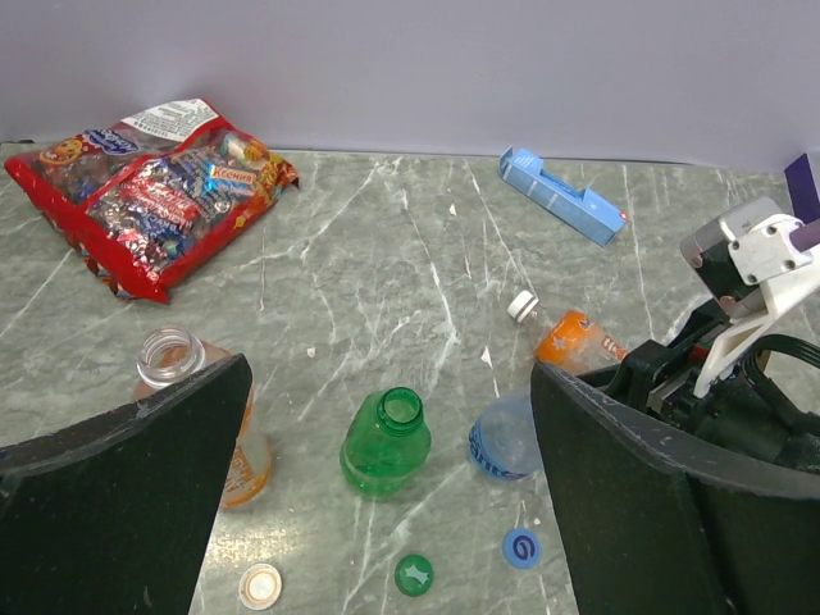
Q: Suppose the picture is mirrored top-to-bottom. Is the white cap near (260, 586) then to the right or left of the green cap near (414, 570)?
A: left
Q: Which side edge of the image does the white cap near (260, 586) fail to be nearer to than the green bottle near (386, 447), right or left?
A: right
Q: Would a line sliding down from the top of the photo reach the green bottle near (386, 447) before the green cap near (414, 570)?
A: yes
